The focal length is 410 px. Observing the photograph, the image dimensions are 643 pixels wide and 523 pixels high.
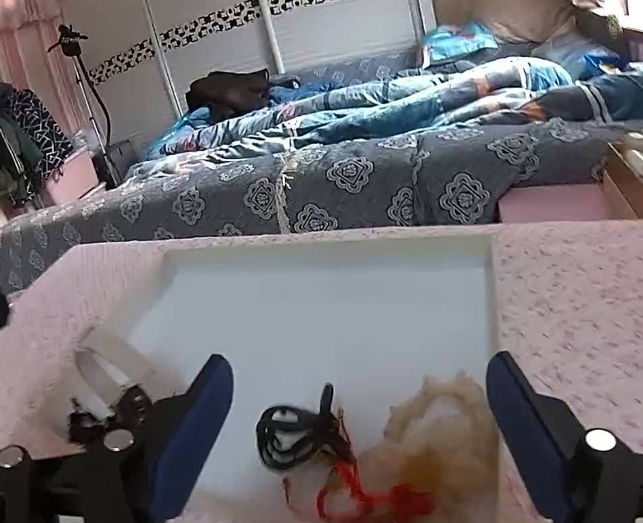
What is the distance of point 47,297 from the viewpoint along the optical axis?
493 millimetres

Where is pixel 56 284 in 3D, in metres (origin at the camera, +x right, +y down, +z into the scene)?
(-0.391, 0.038, 0.517)

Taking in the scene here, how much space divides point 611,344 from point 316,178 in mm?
563

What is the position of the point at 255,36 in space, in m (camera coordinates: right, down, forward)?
(-0.480, -1.516, 2.494)

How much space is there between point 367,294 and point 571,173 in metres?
0.442

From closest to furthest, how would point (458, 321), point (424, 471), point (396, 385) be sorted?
point (424, 471)
point (396, 385)
point (458, 321)

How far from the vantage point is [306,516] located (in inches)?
7.64

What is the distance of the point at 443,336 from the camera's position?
27.8 centimetres

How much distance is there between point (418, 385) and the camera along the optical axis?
250 mm

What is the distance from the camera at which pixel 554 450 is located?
0.065 m

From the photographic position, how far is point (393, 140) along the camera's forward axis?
73.7cm

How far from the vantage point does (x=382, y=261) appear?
1.157 ft

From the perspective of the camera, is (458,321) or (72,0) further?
(72,0)

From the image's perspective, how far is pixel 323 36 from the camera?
2.362m

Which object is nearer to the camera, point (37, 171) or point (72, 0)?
point (37, 171)

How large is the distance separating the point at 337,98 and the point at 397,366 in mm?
1359

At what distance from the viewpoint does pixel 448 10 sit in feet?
6.838

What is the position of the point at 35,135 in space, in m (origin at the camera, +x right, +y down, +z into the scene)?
(-2.004, -0.830, 2.264)

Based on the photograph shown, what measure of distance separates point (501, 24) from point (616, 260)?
6.934ft

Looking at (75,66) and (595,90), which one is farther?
(75,66)

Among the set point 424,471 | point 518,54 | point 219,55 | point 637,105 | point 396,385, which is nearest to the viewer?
point 424,471

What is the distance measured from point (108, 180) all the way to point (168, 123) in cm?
67.8

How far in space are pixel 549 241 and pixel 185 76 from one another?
10.156 feet
